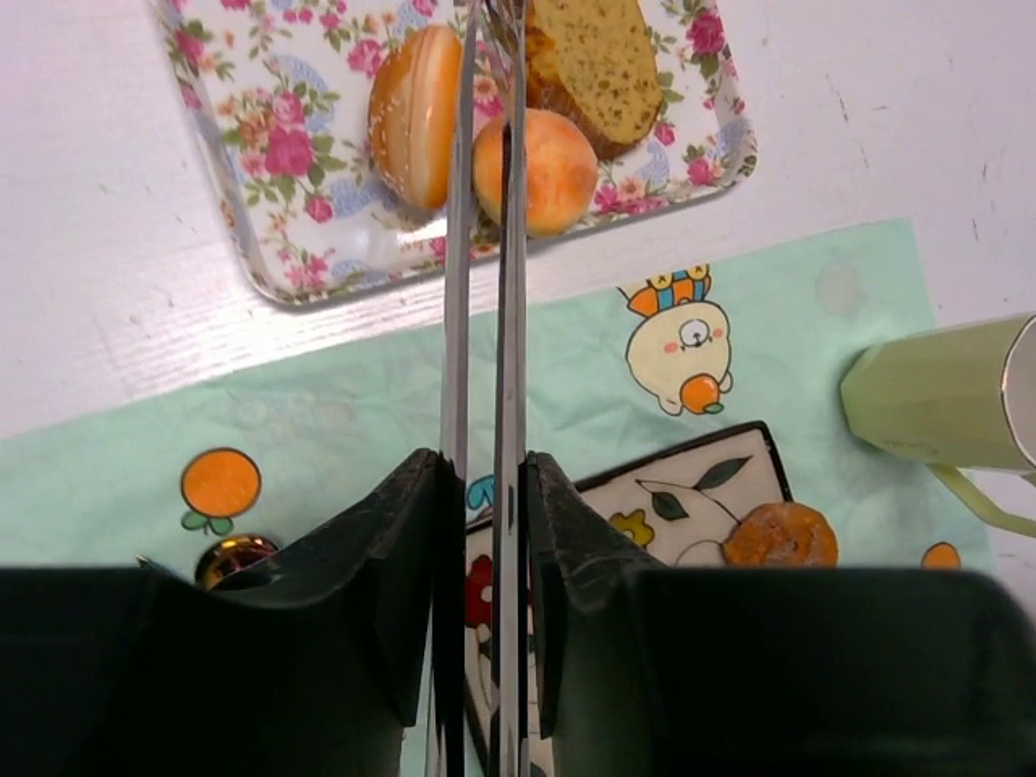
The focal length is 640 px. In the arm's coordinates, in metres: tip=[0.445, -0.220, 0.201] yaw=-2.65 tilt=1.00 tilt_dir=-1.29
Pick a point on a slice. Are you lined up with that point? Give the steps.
Slice: pixel (588, 47)
Where the gripper would land if it went straight down: (387, 456)
Gap right in the image ≈ 0.097 m
Gap up in the image ≈ 0.215 m
Image right, in the arm's axes = (cos(yaw), sin(yaw)) = (cos(-2.65), sin(-2.65)) = (-0.882, -0.472)
Image up, in the arm's axes = (-sin(yaw), cos(yaw)) = (0.472, -0.882)
Move = gap right · image right + gap up · image up = 0.097 · (-0.882, -0.472) + 0.215 · (0.472, -0.882) = (0.016, -0.235) m
Target = tip + move = (0.445, -0.220) + (0.016, -0.235) = (0.461, -0.455) m
Distance to move = √(0.016² + (-0.235)²) = 0.236 m
Lined up (within 0.02 m)? 0.236 ≥ 0.02, so no
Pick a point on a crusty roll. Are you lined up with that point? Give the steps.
Crusty roll: pixel (411, 106)
Where the gripper would land if it went straight down: (387, 456)
Gap right in the image ≈ 0.001 m
Gap up in the image ≈ 0.154 m
Image right, in the arm's axes = (cos(yaw), sin(yaw)) = (cos(-2.65), sin(-2.65)) = (-0.882, -0.472)
Image up, in the arm's axes = (-sin(yaw), cos(yaw)) = (0.472, -0.882)
Move = gap right · image right + gap up · image up = 0.001 · (-0.882, -0.472) + 0.154 · (0.472, -0.882) = (0.072, -0.136) m
Target = tip + move = (0.445, -0.220) + (0.072, -0.136) = (0.517, -0.356) m
Distance to move = √(0.072² + (-0.136)²) = 0.154 m
Lined up (within 0.02 m)? 0.154 ≥ 0.02, so no
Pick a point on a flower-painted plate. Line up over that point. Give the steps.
Flower-painted plate: pixel (275, 73)
Where the gripper would land if it went straight down: (387, 456)
Gap right in the image ≈ -0.059 m
Gap up in the image ≈ 0.187 m
Image right, in the arm's axes = (cos(yaw), sin(yaw)) = (cos(-2.65), sin(-2.65)) = (-0.882, -0.472)
Image up, in the arm's axes = (-sin(yaw), cos(yaw)) = (0.472, -0.882)
Move = gap right · image right + gap up · image up = -0.059 · (-0.882, -0.472) + 0.187 · (0.472, -0.882) = (0.140, -0.137) m
Target = tip + move = (0.445, -0.220) + (0.140, -0.137) = (0.585, -0.357) m
Distance to move = √(0.140² + (-0.137)²) = 0.196 m
Already lined up (within 0.02 m)? 0.196 ≥ 0.02, so no
